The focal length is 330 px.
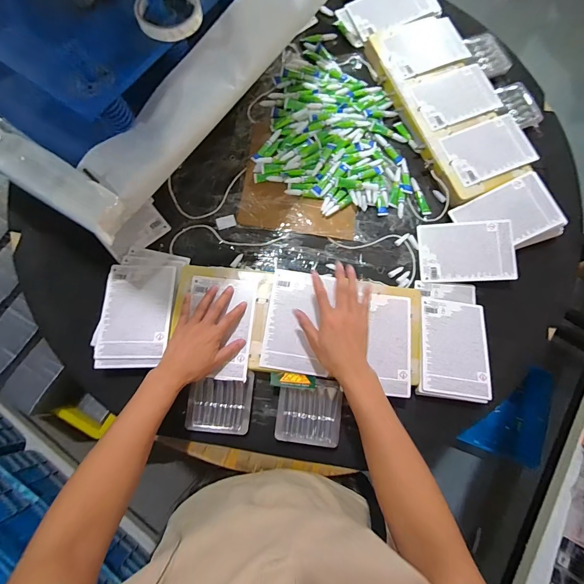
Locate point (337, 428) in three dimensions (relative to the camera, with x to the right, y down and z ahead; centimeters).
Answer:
(7.5, 22.4, 54.2)

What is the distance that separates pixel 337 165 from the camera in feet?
2.154

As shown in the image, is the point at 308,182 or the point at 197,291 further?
the point at 308,182

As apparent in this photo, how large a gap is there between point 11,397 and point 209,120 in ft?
2.226

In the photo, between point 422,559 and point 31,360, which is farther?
point 31,360

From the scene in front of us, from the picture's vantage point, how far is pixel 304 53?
0.740 metres

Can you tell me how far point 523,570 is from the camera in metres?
0.539

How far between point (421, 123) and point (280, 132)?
28.7 centimetres

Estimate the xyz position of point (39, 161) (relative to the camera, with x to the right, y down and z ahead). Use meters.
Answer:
(-0.368, -0.190, 0.482)

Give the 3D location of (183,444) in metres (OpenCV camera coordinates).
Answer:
(-0.186, 0.260, 0.564)

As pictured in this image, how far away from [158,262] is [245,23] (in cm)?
41.5

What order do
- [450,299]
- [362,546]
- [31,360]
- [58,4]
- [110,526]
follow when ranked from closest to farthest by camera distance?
[362,546] < [110,526] < [58,4] < [450,299] < [31,360]

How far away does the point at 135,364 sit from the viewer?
0.553m

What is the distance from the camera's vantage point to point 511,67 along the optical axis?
0.733 m

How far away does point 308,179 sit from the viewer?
65.1 centimetres

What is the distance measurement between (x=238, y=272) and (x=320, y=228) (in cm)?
18.3

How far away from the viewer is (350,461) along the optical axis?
1.784ft

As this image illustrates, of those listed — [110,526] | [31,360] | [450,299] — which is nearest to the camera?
[110,526]

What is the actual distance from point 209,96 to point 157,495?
1.052 meters

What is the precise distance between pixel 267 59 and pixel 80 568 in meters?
0.738

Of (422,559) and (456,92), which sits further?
(456,92)

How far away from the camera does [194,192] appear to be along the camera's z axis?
65.6cm

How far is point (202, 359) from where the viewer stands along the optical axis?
1.656 feet
